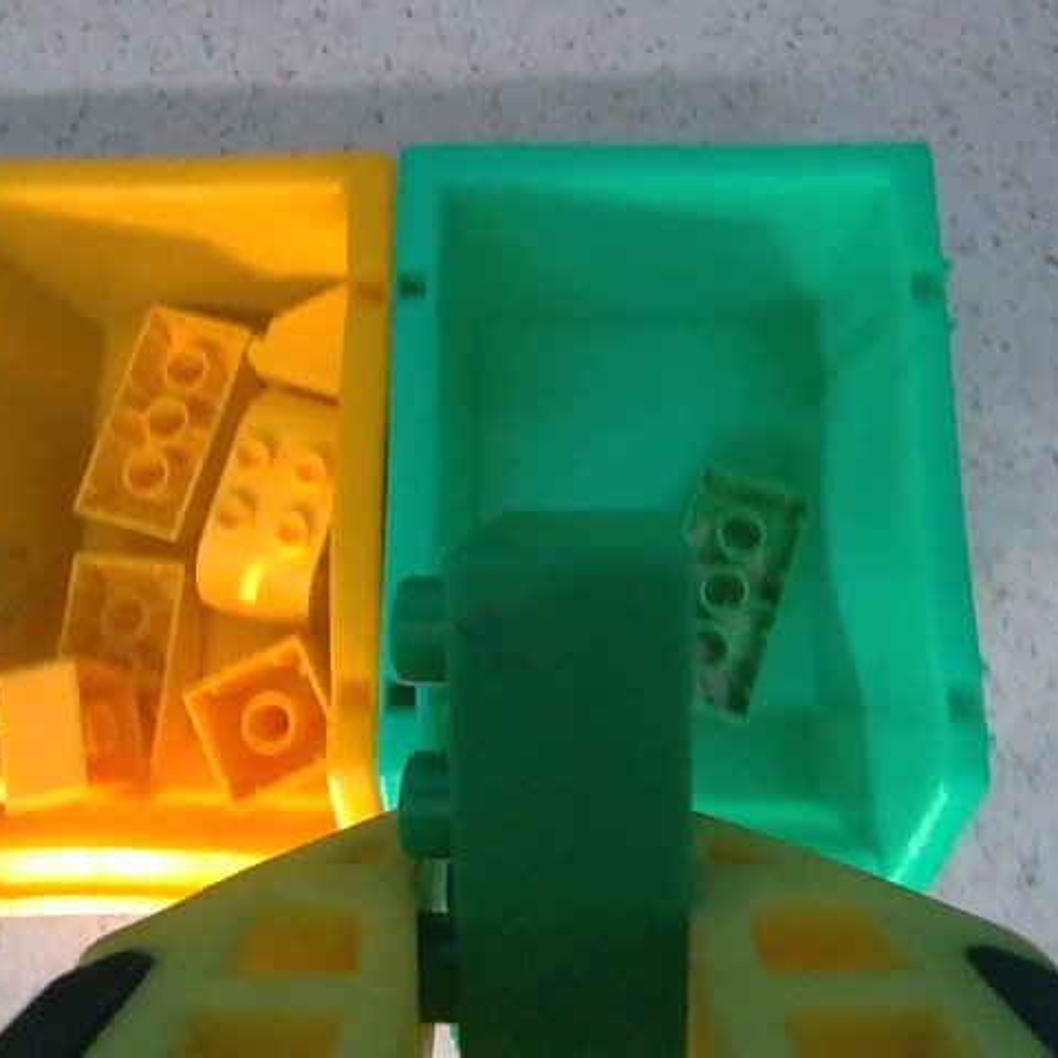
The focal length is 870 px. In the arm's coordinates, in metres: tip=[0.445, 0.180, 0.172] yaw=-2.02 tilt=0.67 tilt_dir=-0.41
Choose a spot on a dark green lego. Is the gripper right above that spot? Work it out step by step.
Dark green lego: pixel (560, 750)
Spot straight below the gripper: (553, 858)
Gap right in the image ≈ 0.002 m
Gap up in the image ≈ 0.012 m
Image right, in the arm's axes = (cos(yaw), sin(yaw)) = (cos(-2.02), sin(-2.02)) = (-0.434, -0.901)
Image up, in the arm's axes = (-sin(yaw), cos(yaw)) = (0.901, -0.434)
Move = gap right · image right + gap up · image up = 0.002 · (-0.434, -0.901) + 0.012 · (0.901, -0.434) = (0.010, -0.007) m
Goal = tip + move = (0.445, 0.180) + (0.010, -0.007) = (0.455, 0.173) m
Distance to move = √(0.010² + (-0.007)²) = 0.012 m
Lined up (within 0.02 m)? 0.012 < 0.02, so yes
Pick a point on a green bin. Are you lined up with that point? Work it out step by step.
Green bin: pixel (869, 441)
Spot straight below the gripper: (553, 858)
Gap right in the image ≈ 0.073 m
Gap up in the image ≈ 0.079 m
Image right, in the arm's axes = (cos(yaw), sin(yaw)) = (cos(-2.02), sin(-2.02)) = (-0.434, -0.901)
Image up, in the arm's axes = (-sin(yaw), cos(yaw)) = (0.901, -0.434)
Move = gap right · image right + gap up · image up = 0.073 · (-0.434, -0.901) + 0.079 · (0.901, -0.434) = (0.039, -0.100) m
Goal = tip + move = (0.445, 0.180) + (0.039, -0.100) = (0.484, 0.080) m
Distance to move = √(0.039² + (-0.100)²) = 0.107 m
Lined up (within 0.02 m)? 0.107 ≥ 0.02, so no
